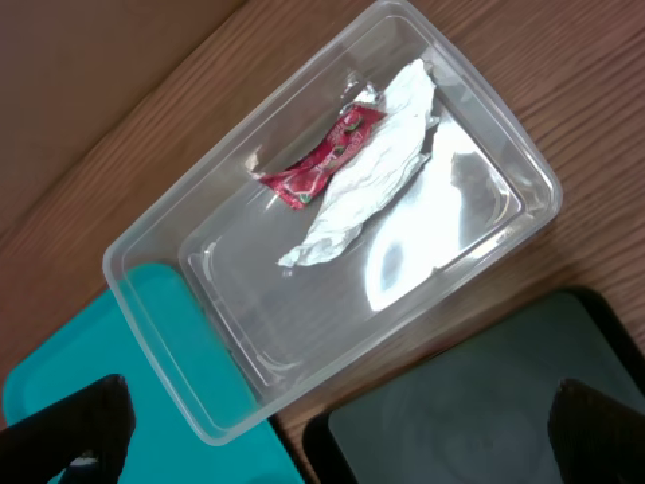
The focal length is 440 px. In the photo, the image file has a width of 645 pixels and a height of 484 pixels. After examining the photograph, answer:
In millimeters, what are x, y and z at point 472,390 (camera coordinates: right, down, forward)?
(128, 127, 366)

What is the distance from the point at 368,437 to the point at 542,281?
20.6 cm

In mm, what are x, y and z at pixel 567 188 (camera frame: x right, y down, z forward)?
(201, -44, 348)

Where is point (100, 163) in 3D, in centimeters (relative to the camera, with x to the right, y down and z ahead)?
(-25.6, -9.1, 50.9)

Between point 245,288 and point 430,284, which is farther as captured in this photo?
point 245,288

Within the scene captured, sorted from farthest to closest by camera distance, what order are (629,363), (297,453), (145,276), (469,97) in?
1. (145,276)
2. (297,453)
3. (629,363)
4. (469,97)

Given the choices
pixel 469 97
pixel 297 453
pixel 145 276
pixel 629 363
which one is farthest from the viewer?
pixel 145 276

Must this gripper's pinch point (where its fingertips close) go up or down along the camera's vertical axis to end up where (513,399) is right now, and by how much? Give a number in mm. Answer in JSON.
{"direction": "down", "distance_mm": 97}

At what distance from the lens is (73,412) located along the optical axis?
7.7cm

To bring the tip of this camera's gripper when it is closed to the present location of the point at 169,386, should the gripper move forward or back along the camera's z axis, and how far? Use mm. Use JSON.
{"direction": "forward", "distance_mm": 256}

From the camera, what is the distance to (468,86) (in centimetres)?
28.1

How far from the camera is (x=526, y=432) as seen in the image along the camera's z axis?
1.156 ft

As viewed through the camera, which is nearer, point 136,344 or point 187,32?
point 187,32

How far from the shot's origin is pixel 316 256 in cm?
38.8

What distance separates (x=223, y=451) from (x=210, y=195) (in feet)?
0.858

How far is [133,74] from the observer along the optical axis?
1.491 feet

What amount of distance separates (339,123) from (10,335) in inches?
19.49

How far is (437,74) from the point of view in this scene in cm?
33.6

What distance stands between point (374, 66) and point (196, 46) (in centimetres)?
21.4

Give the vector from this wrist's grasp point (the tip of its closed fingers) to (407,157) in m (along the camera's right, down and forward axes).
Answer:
(0.067, -0.103, 0.259)

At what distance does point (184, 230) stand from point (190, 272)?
48 mm

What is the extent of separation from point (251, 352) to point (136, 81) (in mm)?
309

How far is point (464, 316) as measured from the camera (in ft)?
1.226

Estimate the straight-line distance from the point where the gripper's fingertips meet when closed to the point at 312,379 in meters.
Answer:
0.323

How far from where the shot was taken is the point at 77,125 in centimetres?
47.3

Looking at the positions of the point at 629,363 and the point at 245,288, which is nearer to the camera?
the point at 629,363

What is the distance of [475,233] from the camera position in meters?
0.367
